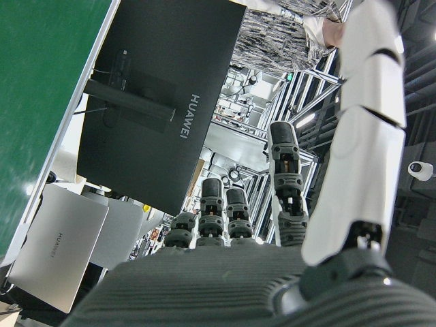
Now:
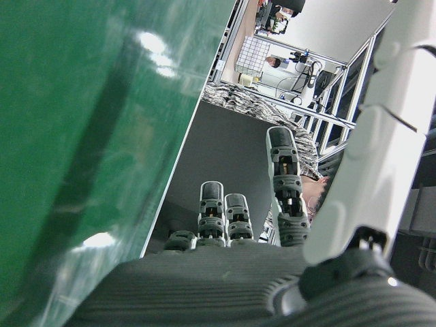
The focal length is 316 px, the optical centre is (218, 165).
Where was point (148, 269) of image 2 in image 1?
on the gripper
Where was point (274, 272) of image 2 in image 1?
on the gripper
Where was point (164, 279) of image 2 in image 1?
on the gripper
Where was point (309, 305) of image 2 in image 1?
on the gripper
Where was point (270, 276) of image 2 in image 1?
on the gripper
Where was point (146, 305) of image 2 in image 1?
on the gripper
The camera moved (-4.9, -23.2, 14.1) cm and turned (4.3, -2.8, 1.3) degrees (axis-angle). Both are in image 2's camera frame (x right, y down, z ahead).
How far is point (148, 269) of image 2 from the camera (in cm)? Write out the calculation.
In image 1: it moves with the camera, so can't triangulate
Estimated depth: about 8.5 cm
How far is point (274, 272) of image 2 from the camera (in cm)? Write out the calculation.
In image 1: it moves with the camera, so can't triangulate
Estimated depth: about 8.3 cm
